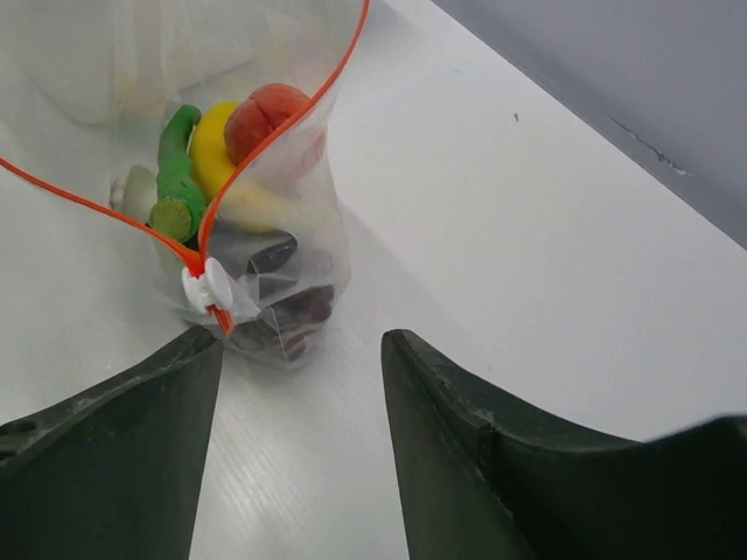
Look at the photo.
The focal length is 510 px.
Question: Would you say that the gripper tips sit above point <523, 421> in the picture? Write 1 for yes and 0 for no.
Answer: 1

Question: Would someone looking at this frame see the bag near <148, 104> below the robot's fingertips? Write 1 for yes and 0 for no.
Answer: 0

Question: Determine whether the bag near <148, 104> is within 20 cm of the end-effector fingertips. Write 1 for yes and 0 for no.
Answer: 0

